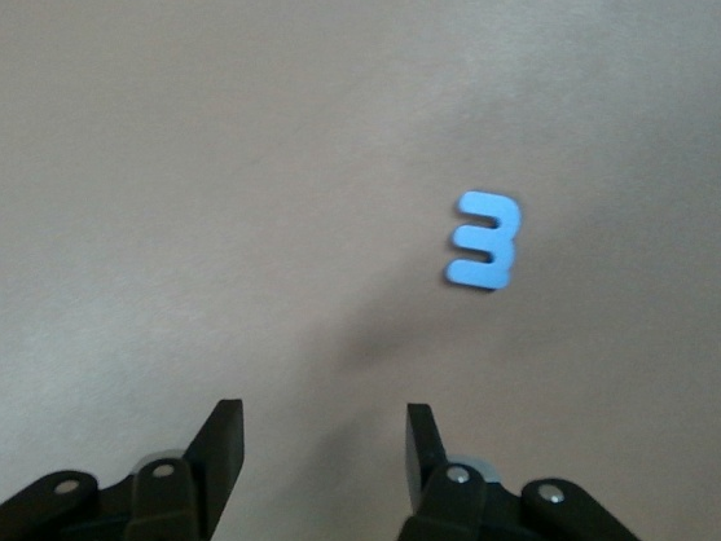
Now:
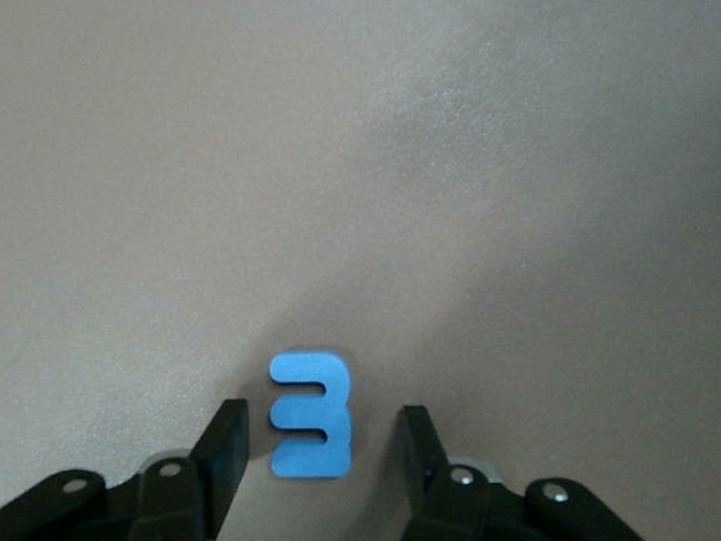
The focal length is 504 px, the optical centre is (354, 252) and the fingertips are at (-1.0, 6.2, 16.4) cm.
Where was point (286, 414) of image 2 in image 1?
[465, 237]
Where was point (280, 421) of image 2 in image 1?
[459, 241]
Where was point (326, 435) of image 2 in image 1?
[491, 258]
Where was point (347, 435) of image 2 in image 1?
[509, 261]
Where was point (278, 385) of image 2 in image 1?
[462, 215]
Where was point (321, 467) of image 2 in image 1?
[485, 279]
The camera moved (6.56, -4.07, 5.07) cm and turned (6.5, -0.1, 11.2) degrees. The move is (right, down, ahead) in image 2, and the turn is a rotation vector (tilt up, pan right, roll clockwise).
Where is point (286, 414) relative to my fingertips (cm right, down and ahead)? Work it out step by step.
In image 1: (465, 237)
Lens distortion: small
With the camera's turn undone = (465, 237) rotated by (-6.5, 0.1, -11.2) degrees = (467, 272)
Parallax in x = 467 - 286 = 181 px
Pixels from centre = 467 - 354 = 113 px
Depth = (focal length × move right - pixels from centre × move ahead) / parallax = (504 × 6.56 - 113 × 5.07) / 181 = (3306.24 - 572.91) / 181 = 2733.33 / 181 = 15.1 cm
Right of the camera = (x - centre x) × depth / focal length = (286 - 354) × 15.1 / 504 = -2.0 cm
Down from the camera = (y - centre y) × depth / focal length = (414 - 252) × 15.1 / 504 = 4.9 cm
From the fingertips = (right, down, depth) - fingertips = (-2.0, 4.9, 15.1) - (-1.0, 6.2, 16.4) = (-1.0, -1.3, -1.3) cm
Is that point where the fingertips would close? maybe
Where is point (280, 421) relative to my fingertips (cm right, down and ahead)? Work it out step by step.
In image 1: (459, 241)
Lens distortion: small
With the camera's turn undone = (459, 241) rotated by (-6.5, 0.1, -11.2) degrees = (462, 278)
Parallax in x = 462 - 280 = 182 px
Pixels from centre = 462 - 354 = 108 px
Depth = (focal length × move right - pixels from centre × move ahead) / parallax = (504 × 6.56 - 108 × 5.07) / 182 = (3306.24 - 547.56) / 182 = 2758.68 / 182 = 15.2 cm
Right of the camera = (x - centre x) × depth / focal length = (280 - 354) × 15.2 / 504 = -2.2 cm
Down from the camera = (y - centre y) × depth / focal length = (421 - 252) × 15.2 / 504 = 5.1 cm
From the fingertips = (right, down, depth) - fingertips = (-2.2, 5.1, 15.2) - (-1.0, 6.2, 16.4) = (-1.2, -1.1, -1.2) cm
Is that point where the fingertips would close? maybe
